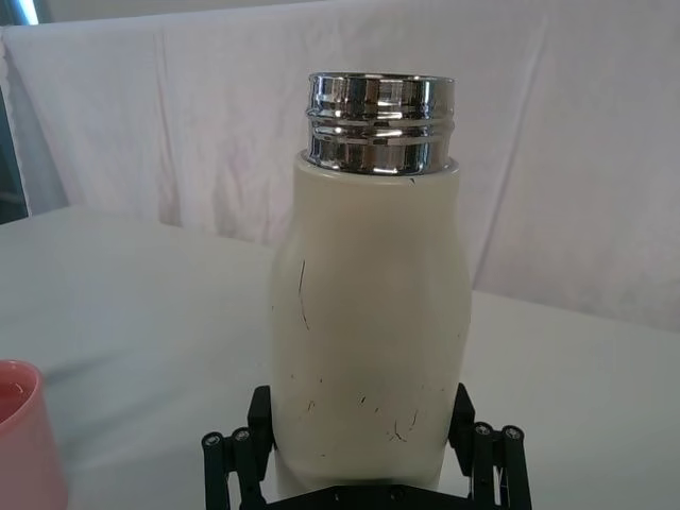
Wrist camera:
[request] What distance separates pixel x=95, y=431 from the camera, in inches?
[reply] 11.3 inches
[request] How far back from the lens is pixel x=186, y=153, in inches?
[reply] 26.9 inches
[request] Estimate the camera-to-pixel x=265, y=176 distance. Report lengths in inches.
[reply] 24.7 inches
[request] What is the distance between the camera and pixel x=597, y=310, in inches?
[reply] 18.9 inches
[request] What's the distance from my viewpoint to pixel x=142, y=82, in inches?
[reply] 26.5 inches
